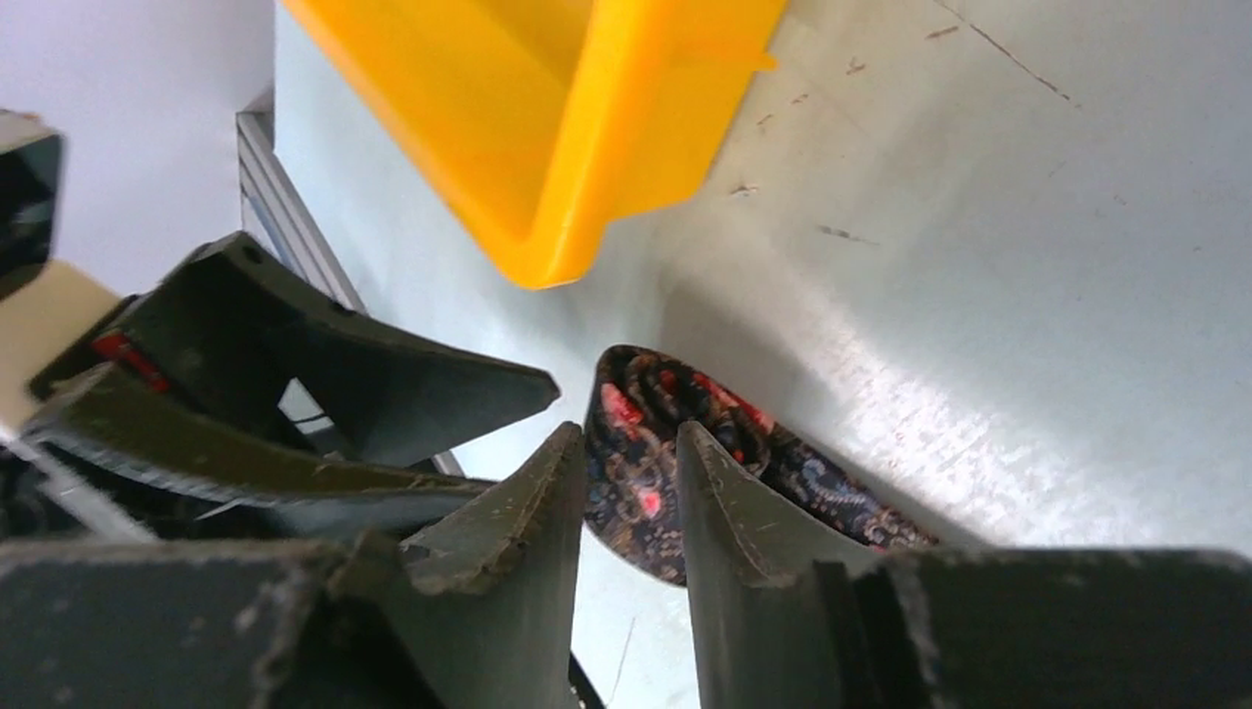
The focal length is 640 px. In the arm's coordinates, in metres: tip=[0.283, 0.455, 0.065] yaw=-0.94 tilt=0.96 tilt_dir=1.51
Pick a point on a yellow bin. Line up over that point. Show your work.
Yellow bin: pixel (527, 126)
Where the gripper would land: (770, 373)
Error right in the image ~ -0.070 m
Error up in the image ~ 0.069 m
Image right, in the arm's axes = (cos(yaw), sin(yaw)) = (cos(-0.94), sin(-0.94)) = (0.590, -0.808)
Image up, in the arm's axes = (-sin(yaw), cos(yaw)) = (0.808, 0.590)
Move = error right * image right + error up * image up = -0.070 * (0.590, -0.808) + 0.069 * (0.808, 0.590) = (0.014, 0.097) m
Target = tip + move = (0.283, 0.455) + (0.014, 0.097) = (0.297, 0.552) m
Distance to move = sqrt(0.014**2 + 0.097**2) = 0.098 m
Lined up to begin with (within 0.02 m)? 0.098 >= 0.02, so no
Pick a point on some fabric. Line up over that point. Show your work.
Fabric: pixel (654, 395)
Where the gripper would land: (770, 373)
Error right in the image ~ -0.025 m
Error up in the image ~ -0.007 m
Image right, in the arm's axes = (cos(yaw), sin(yaw)) = (cos(-0.94), sin(-0.94)) = (0.590, -0.808)
Image up, in the arm's axes = (-sin(yaw), cos(yaw)) = (0.808, 0.590)
Move = error right * image right + error up * image up = -0.025 * (0.590, -0.808) + (-0.007) * (0.808, 0.590) = (-0.020, 0.016) m
Target = tip + move = (0.283, 0.455) + (-0.020, 0.016) = (0.263, 0.471) m
Distance to move = sqrt((-0.020)**2 + 0.016**2) = 0.026 m
Lined up to begin with (within 0.02 m)? 0.026 >= 0.02, so no
